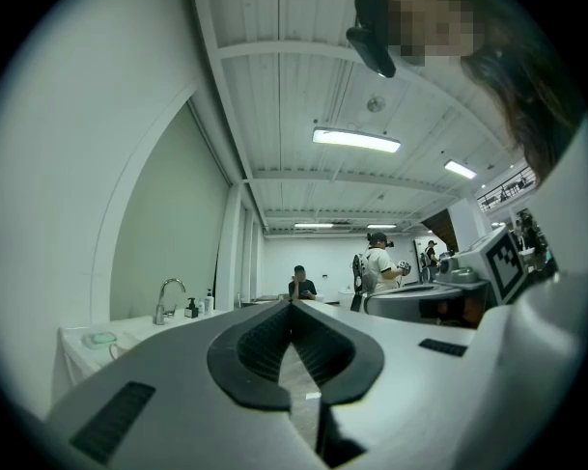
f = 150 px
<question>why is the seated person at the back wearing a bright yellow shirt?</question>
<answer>the shirt on the seated person at the back is actually dark, not bright yellow.</answer>
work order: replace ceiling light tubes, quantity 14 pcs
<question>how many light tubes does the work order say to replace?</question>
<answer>14 pcs</answer>
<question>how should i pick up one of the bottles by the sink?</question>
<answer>grip it gently around the body and keep it upright, without pressing on the top.</answer>
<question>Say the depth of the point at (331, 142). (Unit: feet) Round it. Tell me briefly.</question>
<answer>Somewhere near 5 feet.</answer>
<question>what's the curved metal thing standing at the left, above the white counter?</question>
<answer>a faucet</answer>
